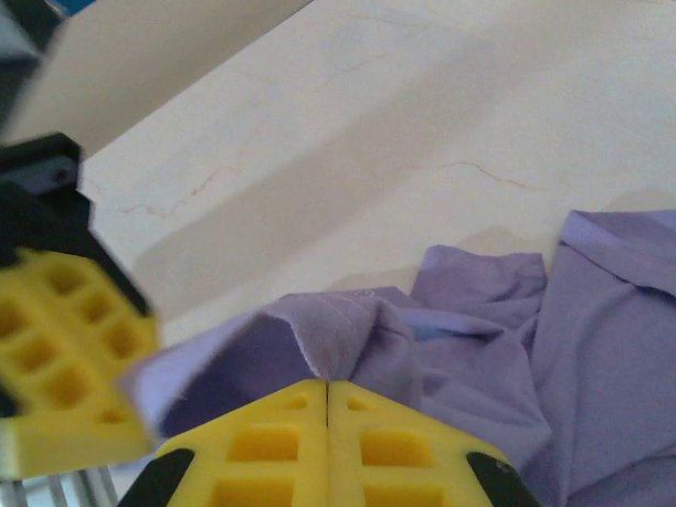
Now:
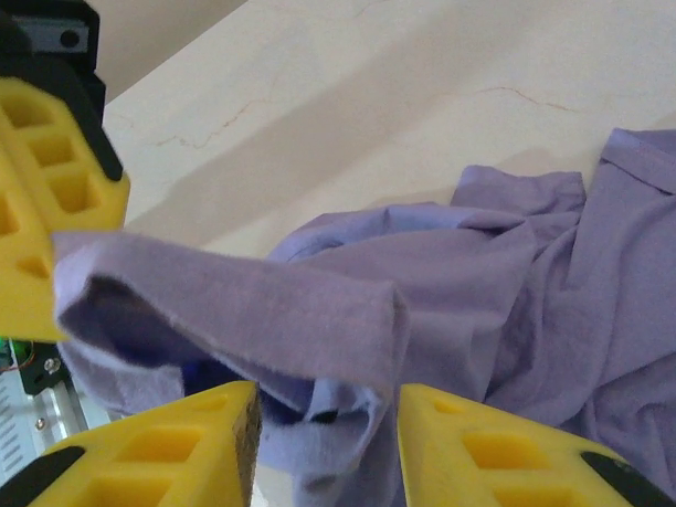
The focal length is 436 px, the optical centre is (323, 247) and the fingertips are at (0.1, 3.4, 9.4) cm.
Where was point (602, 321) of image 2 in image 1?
[564, 426]
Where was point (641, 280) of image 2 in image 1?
[600, 376]
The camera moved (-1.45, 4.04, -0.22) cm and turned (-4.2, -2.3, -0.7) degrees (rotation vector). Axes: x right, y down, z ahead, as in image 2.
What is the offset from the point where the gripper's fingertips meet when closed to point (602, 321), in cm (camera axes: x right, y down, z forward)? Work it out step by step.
Same point in image 1: (564, 426)
Lens distortion: small
With the camera's turn undone = (564, 426) rotated by (4.2, 2.3, 0.7) degrees = (578, 396)
Disparity in y = 396 - 321 = 75 px
Pixels from centre = 396 - 247 = 149 px
Depth = (focal length × move down - pixels from centre × move ahead) / disparity = (436 × 4.04 - 149 × (-0.22)) / 75 = (1761.44 - (-32.78)) / 75 = 1794.22 / 75 = 23.9 cm
Right of the camera ≈ 15.5 cm
Down from the camera ≈ 4.1 cm
Offset = (right, down, depth) - fingertips = (15.5, 4.1, 23.9) - (0.1, 3.4, 9.4) = (15.4, 0.7, 14.5) cm
If I closed now, would that point be between the fingertips? no
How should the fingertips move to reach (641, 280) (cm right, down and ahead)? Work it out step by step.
Same point in image 1: (600, 376)
Lens distortion: small
With the camera's turn undone = (600, 376) rotated by (4.2, 2.3, 0.7) degrees = (618, 348)
Disparity in y = 348 - 280 = 68 px
Pixels from centre = 348 - 247 = 101 px
Depth = (focal length × move down - pixels from centre × move ahead) / disparity = (436 × 4.04 - 101 × (-0.22)) / 68 = (1761.44 - (-22.22)) / 68 = 1783.66 / 68 = 26.2 cm
Right of the camera ≈ 19.4 cm
Down from the camera ≈ 2.0 cm
Offset = (right, down, depth) - fingertips = (19.4, 2.0, 26.2) - (0.1, 3.4, 9.4) = (19.3, -1.4, 16.8) cm
If I closed now, would that point be between the fingertips? no
